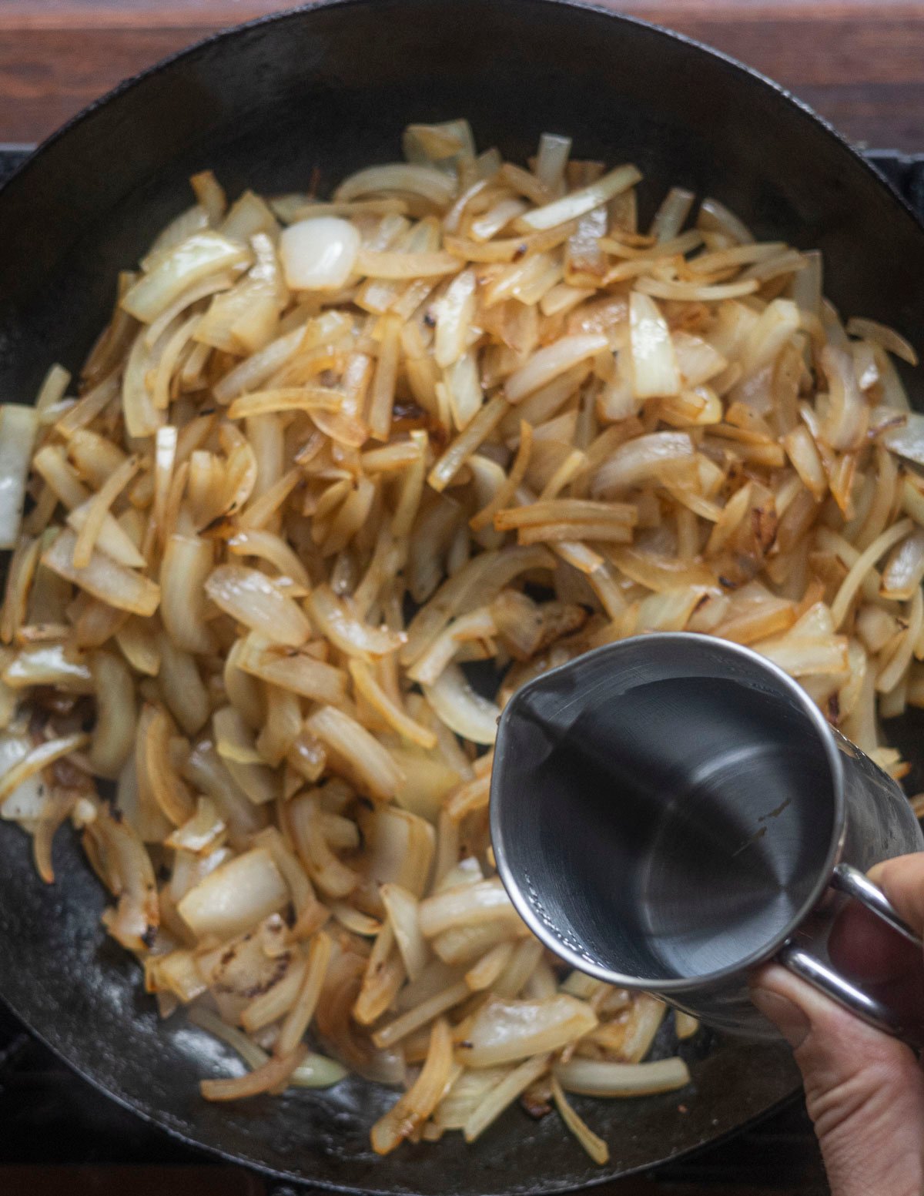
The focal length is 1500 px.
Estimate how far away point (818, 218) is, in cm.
46.6
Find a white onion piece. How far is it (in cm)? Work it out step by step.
Position in the image: (523, 1030)
Edge pixels: (456, 1048), (593, 1011)
Span in the image = √((593 − 456)² + (1048 − 1011)²) = 142 px
Actual span ≈ 4.2 cm
Distance = focal length × actual span ÷ span in the image = 1500 × 4.2 ÷ 142 = 44.4 cm
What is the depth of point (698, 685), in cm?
36.1
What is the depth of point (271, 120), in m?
0.474
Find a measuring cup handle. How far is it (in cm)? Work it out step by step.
Position in the image: (835, 979)
Edge pixels: (839, 864), (865, 1022)
Span in the image = √((865 − 839)² + (1022 − 864)²) = 160 px
Actual span ≈ 3.2 cm
Distance = focal length × actual span ÷ span in the image = 1500 × 3.2 ÷ 160 = 30.0 cm
